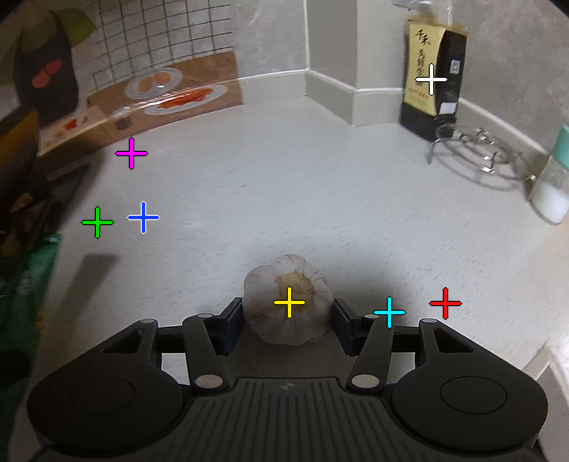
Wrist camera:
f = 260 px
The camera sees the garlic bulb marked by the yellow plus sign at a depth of 121 millimetres.
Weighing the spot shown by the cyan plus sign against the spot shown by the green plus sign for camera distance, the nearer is the spot shown by the cyan plus sign.
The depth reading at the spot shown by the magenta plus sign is 381 millimetres.
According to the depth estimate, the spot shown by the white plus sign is 272 millimetres from the camera.
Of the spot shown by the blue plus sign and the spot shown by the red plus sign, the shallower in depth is the spot shown by the red plus sign.
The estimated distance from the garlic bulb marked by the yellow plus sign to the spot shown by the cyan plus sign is 85 millimetres.
